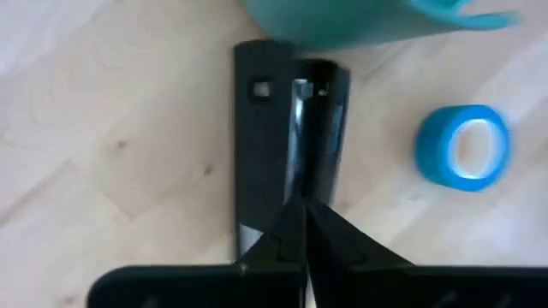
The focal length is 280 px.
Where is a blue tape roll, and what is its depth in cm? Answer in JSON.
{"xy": [448, 119], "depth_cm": 19.0}
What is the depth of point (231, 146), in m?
0.176
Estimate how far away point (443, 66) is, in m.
0.205
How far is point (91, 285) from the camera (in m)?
0.167
